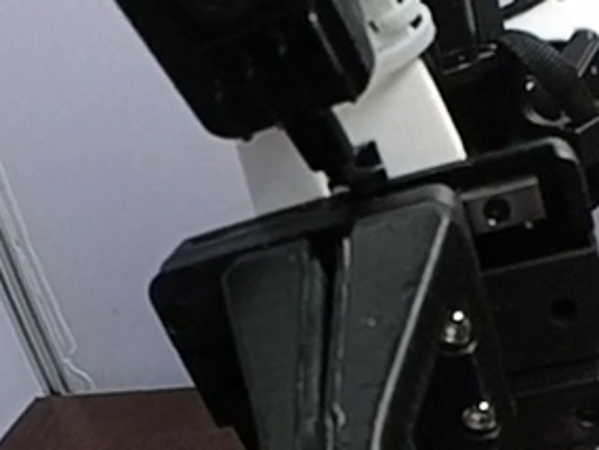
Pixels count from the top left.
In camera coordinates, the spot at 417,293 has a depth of 11.6 cm.
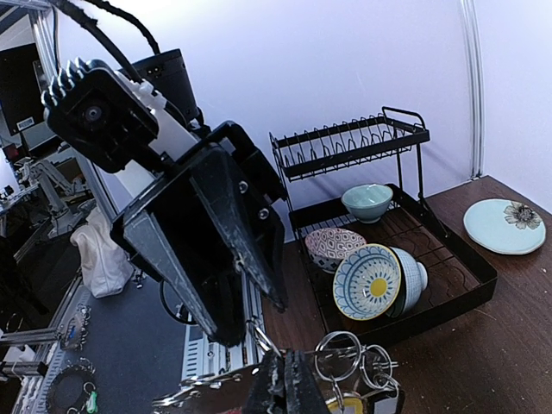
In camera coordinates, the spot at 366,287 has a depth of 46.4 cm.
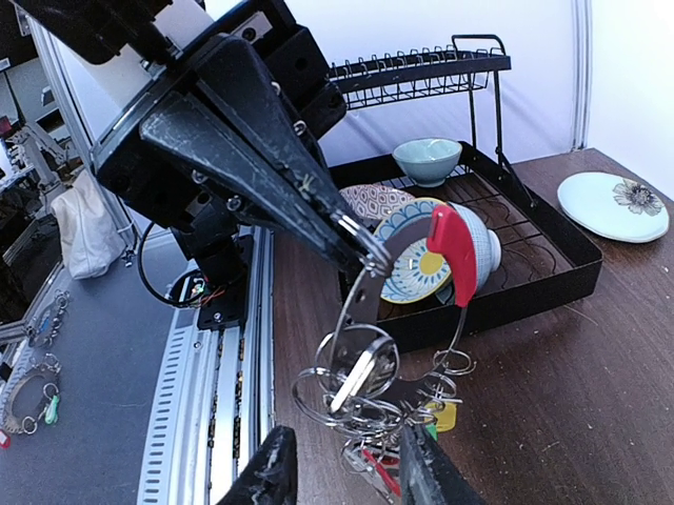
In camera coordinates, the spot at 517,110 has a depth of 64.0 cm.
